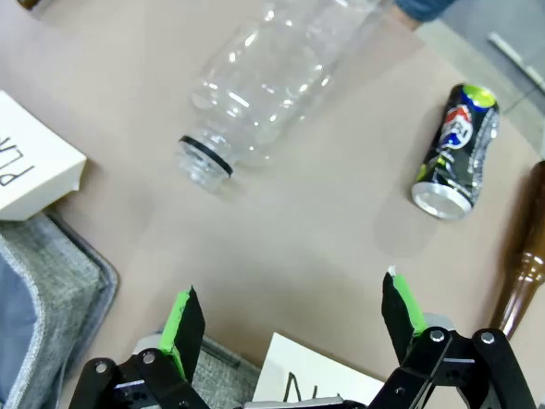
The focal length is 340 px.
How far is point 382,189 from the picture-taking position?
269 mm

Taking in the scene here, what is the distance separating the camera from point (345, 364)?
0.813 feet

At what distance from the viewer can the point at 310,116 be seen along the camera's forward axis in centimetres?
26.9

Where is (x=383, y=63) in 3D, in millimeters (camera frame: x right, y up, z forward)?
(103, 132, 284)

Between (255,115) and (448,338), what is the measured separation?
0.22m

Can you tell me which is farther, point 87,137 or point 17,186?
point 87,137

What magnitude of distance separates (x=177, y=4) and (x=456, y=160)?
0.917ft

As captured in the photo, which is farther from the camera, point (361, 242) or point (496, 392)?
point (361, 242)

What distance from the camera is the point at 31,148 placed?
189mm

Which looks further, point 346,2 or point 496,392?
point 346,2

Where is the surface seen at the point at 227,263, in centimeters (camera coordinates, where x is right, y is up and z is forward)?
(-3.4, -4.4, 24.8)

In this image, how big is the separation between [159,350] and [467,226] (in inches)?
11.02

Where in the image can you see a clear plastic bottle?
[262, 90]

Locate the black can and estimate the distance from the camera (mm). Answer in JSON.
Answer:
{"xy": [456, 149], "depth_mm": 234}

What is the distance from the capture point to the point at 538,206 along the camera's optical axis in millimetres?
249

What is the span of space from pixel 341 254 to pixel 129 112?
0.21 metres

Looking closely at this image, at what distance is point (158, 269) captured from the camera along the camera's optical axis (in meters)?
0.24

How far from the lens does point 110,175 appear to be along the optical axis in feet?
0.81

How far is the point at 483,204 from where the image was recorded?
0.28 m
